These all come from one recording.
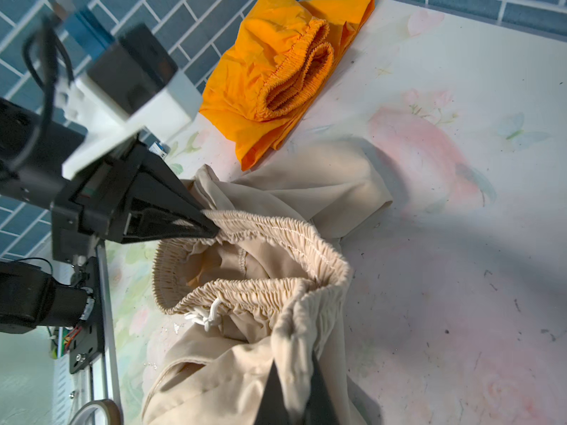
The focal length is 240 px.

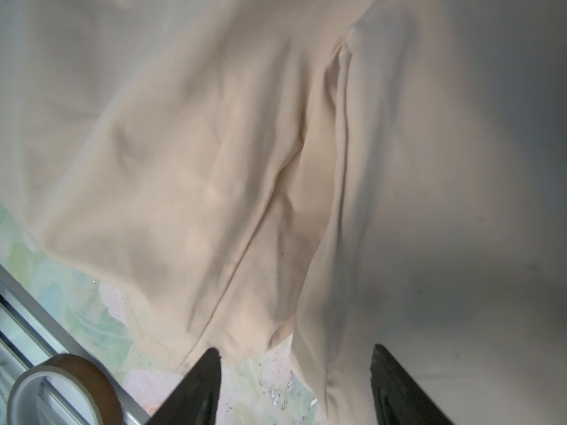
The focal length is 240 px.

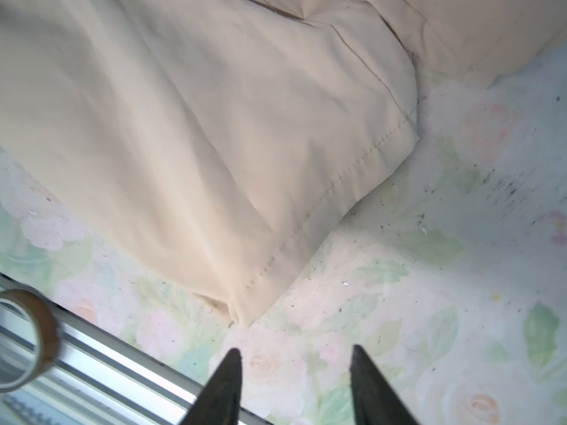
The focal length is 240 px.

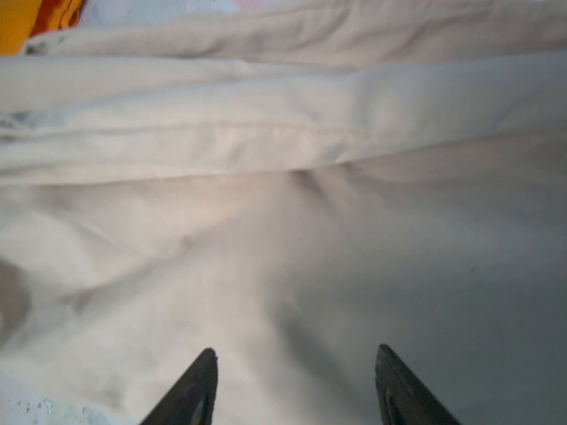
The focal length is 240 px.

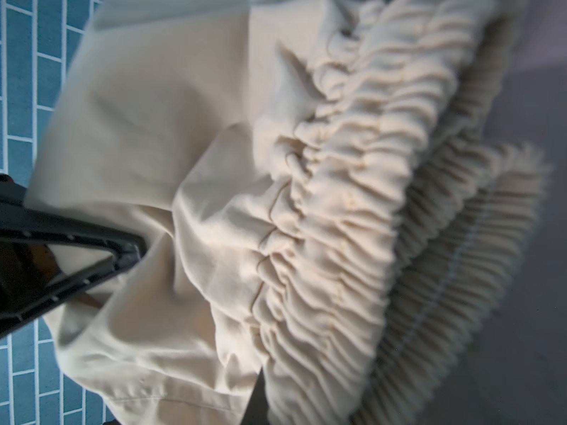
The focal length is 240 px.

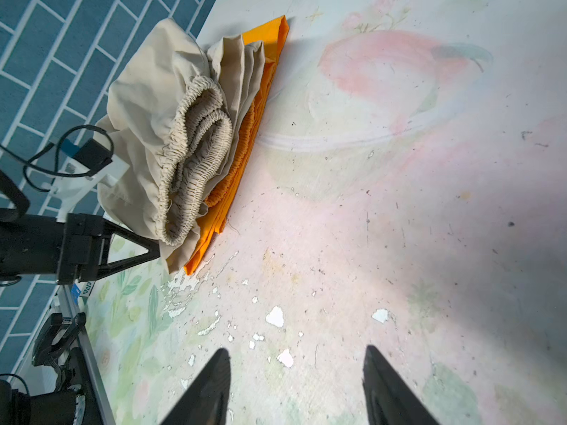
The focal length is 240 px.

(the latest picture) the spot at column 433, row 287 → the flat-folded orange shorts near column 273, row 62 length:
13 inches.
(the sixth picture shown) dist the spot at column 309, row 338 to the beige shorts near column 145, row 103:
13 inches.
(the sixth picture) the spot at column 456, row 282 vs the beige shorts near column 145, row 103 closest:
The spot at column 456, row 282.
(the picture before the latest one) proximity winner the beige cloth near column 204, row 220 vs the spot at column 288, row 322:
The spot at column 288, row 322.
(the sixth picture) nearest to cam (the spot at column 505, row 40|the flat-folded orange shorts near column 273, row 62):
The spot at column 505, row 40.
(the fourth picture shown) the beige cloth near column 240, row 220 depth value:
6 inches.
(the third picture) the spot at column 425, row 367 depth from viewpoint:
8 inches.
